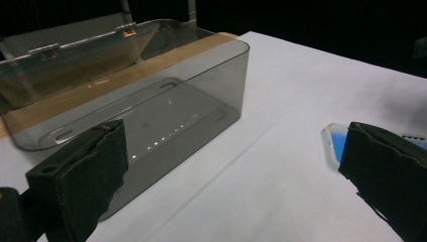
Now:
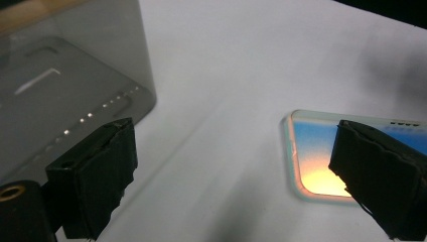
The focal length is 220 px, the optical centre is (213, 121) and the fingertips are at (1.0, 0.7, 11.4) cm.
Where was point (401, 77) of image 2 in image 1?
[413, 112]
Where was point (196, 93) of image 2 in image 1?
[265, 113]
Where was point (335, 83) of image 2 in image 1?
[361, 112]
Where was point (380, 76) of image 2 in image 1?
[395, 110]
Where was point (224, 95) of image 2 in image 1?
[283, 115]
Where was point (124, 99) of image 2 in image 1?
[221, 112]
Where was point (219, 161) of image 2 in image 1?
[281, 149]
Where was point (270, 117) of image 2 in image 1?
[314, 128]
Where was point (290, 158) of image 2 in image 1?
[328, 149]
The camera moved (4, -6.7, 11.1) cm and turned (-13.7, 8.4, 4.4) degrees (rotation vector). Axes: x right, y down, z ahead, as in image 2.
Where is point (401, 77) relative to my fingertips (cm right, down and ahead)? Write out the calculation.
Same point in image 1: (413, 112)
Lens distortion: small
Corrected for the turn = (413, 112) rotated by (13.7, -8.4, -4.4) degrees = (365, 48)
Parallax in x = 365 - 401 = -36 px
Pixels from centre = 365 - 213 = 152 px
Depth = (focal length × move right - pixels from centre × move ahead) / parallax = (220 × 4 - 152 × 11.1) / (-36) = (880 - 1687.2) / (-36) = -807.2 / (-36) = 22.4 cm
Right of the camera ≈ 19.4 cm
Down from the camera ≈ -4.6 cm
Offset = (right, down, depth) - fingertips = (19.4, -4.6, 22.4) - (1.0, 0.7, 11.4) = (18.4, -5.3, 11.0) cm
Would the fingertips close on that exact spot? no
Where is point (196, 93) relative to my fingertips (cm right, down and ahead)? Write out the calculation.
Same point in image 1: (265, 113)
Lens distortion: small
Corrected for the turn = (265, 113) rotated by (13.7, -8.4, -4.4) degrees = (230, 57)
Parallax in y = 57 - 93 = -36 px
Pixels from centre = 57 - 121 = -64 px
Depth = (focal length × move down - pixels from centre × move ahead) / parallax = (220 × (-6.7) - (-64) × 11.1) / (-36) = (-1474 - (-710.4)) / (-36) = -763.6 / (-36) = 21.2 cm
Right of the camera = (x - centre x) × depth / focal length = (196 - 213) × 21.2 / 220 = -1.6 cm
Down from the camera = (y - centre y) × depth / focal length = (93 - 121) × 21.2 / 220 = -2.7 cm
Offset = (right, down, depth) - fingertips = (-1.6, -2.7, 21.2) - (1.0, 0.7, 11.4) = (-2.6, -3.4, 9.8) cm
Would the fingertips close on that exact spot? no
